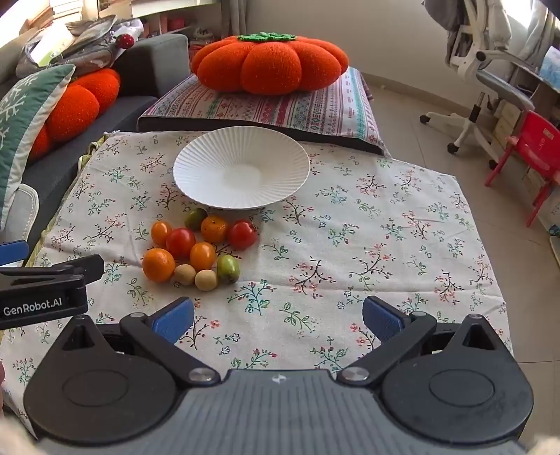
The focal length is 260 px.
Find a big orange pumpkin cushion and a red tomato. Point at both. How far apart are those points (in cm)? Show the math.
Big orange pumpkin cushion: at (259, 63), depth ≈ 41.5 cm
Red tomato: at (242, 234), depth ≈ 32.7 cm
Offset across the image ≈ 32.6 cm
Depth offset = 41.5 - 32.7 = 8.8 cm
Straight-line distance = √(offset across the image² + depth offset²) = √(32.6² + 8.8²) = 33.8 cm
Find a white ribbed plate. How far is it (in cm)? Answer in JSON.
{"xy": [234, 166], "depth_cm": 43.6}
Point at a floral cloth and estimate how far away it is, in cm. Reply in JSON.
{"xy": [370, 225], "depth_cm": 38.0}
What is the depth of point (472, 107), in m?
1.557
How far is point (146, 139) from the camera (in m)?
0.468
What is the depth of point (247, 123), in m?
0.486
